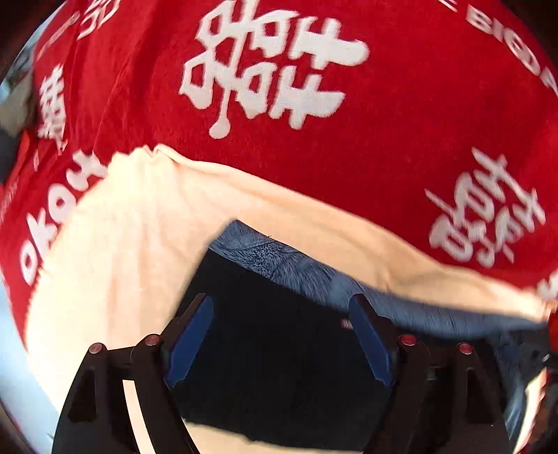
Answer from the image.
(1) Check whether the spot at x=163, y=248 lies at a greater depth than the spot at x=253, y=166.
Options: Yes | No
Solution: No
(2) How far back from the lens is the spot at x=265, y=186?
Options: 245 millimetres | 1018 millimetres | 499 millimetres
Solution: 245 millimetres
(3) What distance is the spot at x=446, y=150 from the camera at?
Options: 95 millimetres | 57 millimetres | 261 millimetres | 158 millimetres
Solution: 158 millimetres
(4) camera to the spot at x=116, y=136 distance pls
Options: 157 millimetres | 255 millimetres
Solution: 255 millimetres
